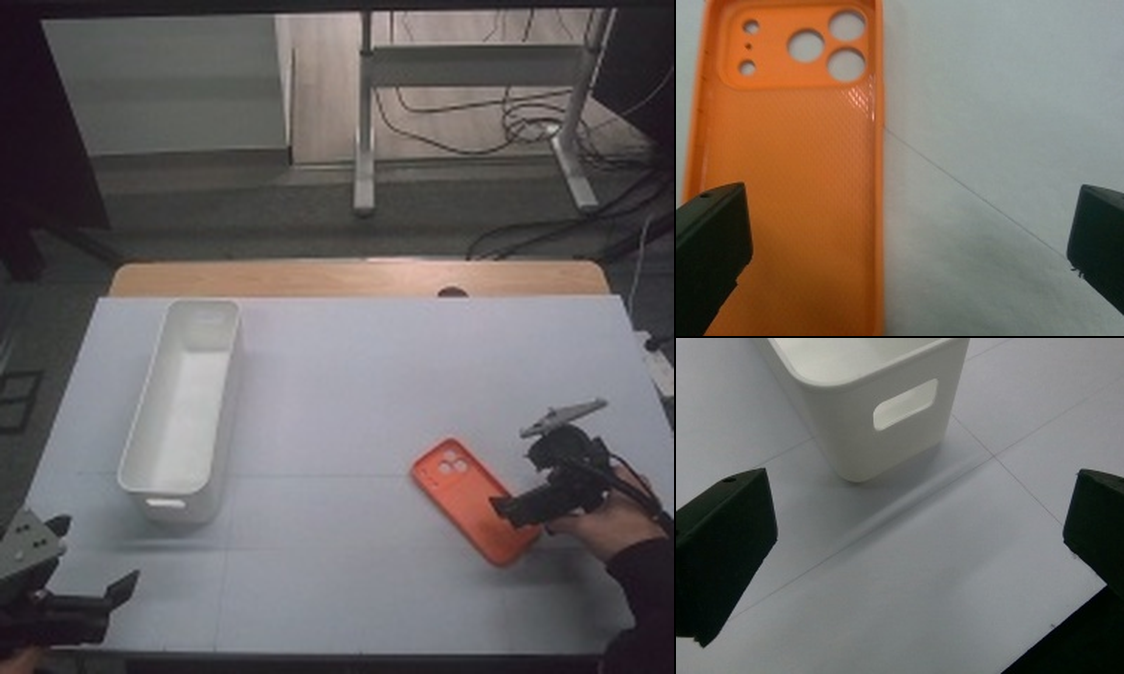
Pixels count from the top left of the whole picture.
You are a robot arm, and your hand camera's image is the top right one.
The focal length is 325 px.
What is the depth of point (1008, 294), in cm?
12.0
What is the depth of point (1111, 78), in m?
0.137
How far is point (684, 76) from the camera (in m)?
0.145
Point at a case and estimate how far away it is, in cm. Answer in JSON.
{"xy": [794, 184], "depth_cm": 13.1}
